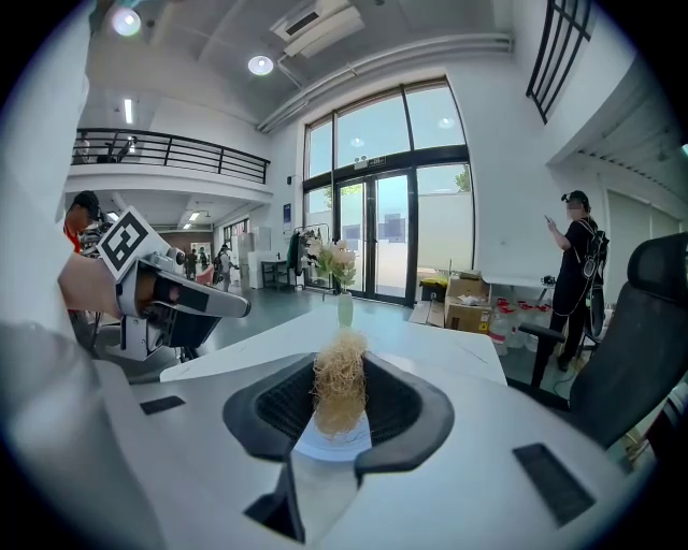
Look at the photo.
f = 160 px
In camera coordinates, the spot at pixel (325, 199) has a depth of 3.35 meters.
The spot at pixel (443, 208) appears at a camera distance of 2.22 meters.
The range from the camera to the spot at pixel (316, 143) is 3.33 meters.
